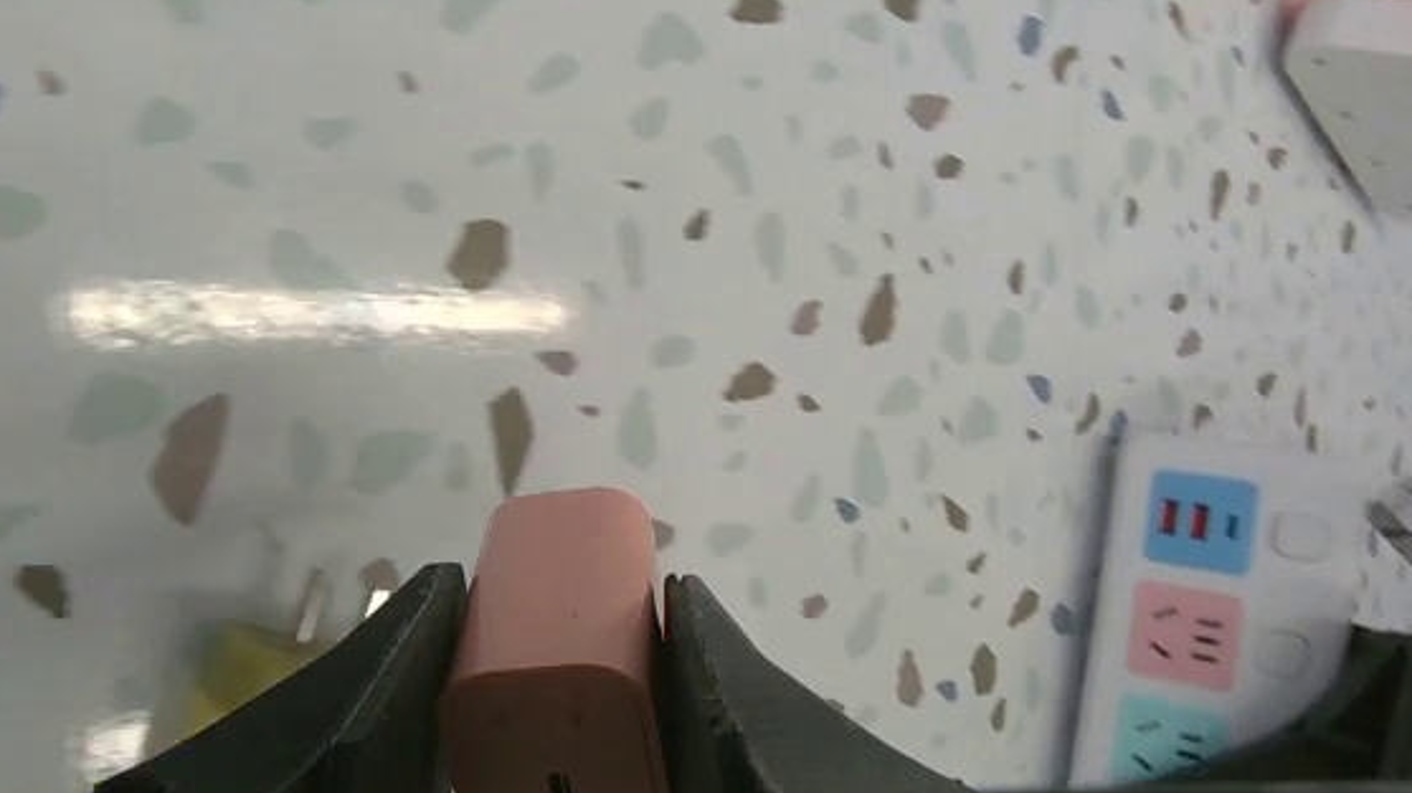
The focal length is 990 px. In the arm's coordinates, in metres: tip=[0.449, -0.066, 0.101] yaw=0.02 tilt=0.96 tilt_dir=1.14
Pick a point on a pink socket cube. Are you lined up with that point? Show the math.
Pink socket cube: pixel (1185, 629)
Where the gripper would land if it went straight down: (366, 525)
Offset right in the picture ≈ 0.296 m
Offset up in the picture ≈ -0.053 m
Picture right, in the arm's axes = (cos(yaw), sin(yaw)) = (cos(0.02), sin(0.02)) = (1.000, 0.020)
Picture up, in the arm's axes = (-sin(yaw), cos(yaw)) = (-0.020, 1.000)
Move = offset right · picture right + offset up · picture up = 0.296 · (1.000, 0.020) + (-0.053) · (-0.020, 1.000) = (0.297, -0.047) m
Goal = tip + move = (0.449, -0.066) + (0.297, -0.047) = (0.746, -0.113) m
Length of the move = √(0.297² + (-0.047)²) = 0.301 m
Lined up (within 0.02 m)? 0.301 ≥ 0.02, so no
